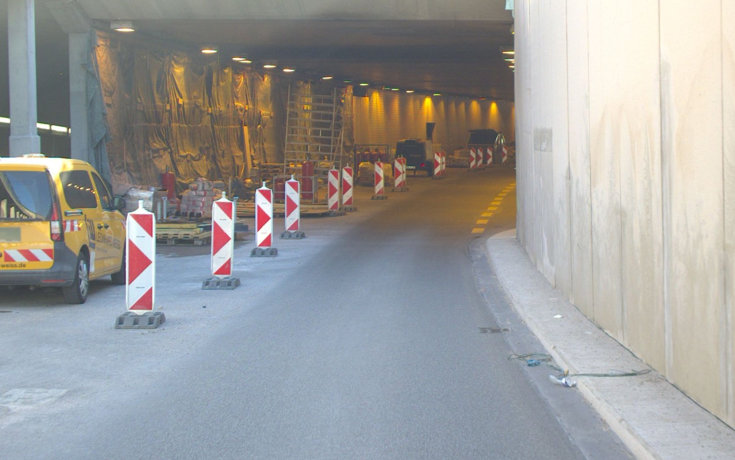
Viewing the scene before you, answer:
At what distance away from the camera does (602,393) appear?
1035cm

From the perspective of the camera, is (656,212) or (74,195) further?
(74,195)

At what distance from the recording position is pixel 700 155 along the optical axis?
9558mm

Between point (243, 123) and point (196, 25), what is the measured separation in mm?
13672

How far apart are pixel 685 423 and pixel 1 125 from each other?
105ft

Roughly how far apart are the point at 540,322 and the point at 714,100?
271 inches

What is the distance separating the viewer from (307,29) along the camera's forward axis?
33689mm

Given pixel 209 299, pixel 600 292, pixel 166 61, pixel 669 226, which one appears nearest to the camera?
pixel 669 226

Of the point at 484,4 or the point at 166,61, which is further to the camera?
the point at 166,61

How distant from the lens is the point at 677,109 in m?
10.3

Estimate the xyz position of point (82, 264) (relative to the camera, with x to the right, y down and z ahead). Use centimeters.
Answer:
(-335, 40, 1738)

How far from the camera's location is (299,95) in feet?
184

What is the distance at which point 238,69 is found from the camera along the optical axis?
150 feet

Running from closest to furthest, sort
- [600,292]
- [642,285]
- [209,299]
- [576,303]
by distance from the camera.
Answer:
[642,285] < [600,292] < [576,303] < [209,299]

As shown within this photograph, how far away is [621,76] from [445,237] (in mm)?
17417

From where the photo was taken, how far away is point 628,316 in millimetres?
13116

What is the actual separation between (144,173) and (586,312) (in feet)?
64.7

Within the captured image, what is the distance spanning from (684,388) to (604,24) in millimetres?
5025

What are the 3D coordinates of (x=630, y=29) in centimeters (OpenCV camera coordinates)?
(223, -168, 1249)

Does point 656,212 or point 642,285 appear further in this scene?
point 642,285

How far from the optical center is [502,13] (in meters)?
30.2

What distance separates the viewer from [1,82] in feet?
127

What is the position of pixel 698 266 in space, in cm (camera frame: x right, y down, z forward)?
(219, 24, 975)
